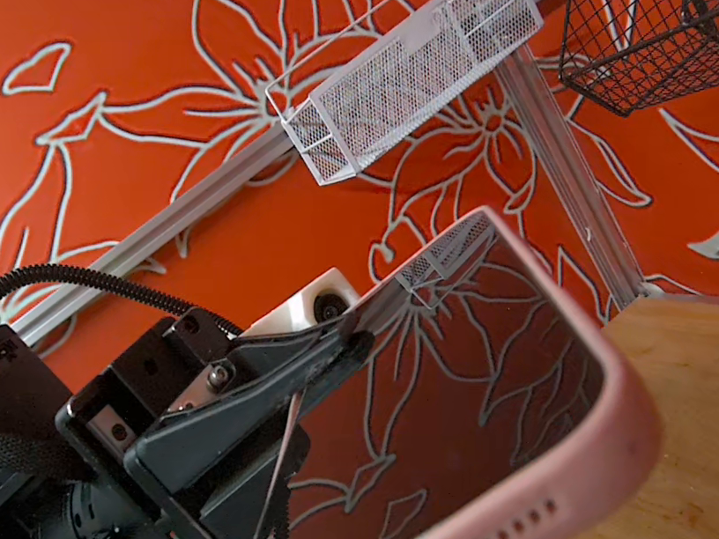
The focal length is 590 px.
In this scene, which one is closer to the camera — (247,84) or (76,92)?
(76,92)

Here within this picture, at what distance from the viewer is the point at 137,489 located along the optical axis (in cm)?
20.0

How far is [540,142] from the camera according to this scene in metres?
0.82

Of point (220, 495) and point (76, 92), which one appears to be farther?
point (76, 92)

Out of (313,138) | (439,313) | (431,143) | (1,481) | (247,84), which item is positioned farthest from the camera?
(431,143)

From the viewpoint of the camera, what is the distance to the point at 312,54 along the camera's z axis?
0.74 metres

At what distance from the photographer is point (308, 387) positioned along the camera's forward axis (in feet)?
0.58

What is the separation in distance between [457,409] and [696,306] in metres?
0.72

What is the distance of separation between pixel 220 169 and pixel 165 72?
0.392ft

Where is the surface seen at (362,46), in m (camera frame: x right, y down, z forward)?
(-0.001, -0.252, 0.756)

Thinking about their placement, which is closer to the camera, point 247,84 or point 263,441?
point 263,441

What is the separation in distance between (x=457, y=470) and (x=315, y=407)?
0.271ft

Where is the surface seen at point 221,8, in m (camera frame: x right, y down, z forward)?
(-0.163, -0.279, 0.701)

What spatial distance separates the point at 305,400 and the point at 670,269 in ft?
2.43

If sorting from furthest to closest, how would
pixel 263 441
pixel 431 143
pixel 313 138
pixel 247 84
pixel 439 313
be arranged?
pixel 431 143 → pixel 247 84 → pixel 313 138 → pixel 263 441 → pixel 439 313

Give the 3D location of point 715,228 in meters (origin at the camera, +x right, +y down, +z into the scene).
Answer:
(0.389, -0.038, 0.702)

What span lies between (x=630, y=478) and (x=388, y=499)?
0.04 metres

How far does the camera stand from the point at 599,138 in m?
0.78

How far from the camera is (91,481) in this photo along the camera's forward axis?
23.2 centimetres

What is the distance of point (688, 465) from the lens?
530 mm

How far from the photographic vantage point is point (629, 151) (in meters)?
0.75

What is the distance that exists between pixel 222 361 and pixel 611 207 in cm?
72.1

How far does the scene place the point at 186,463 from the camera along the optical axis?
0.18m
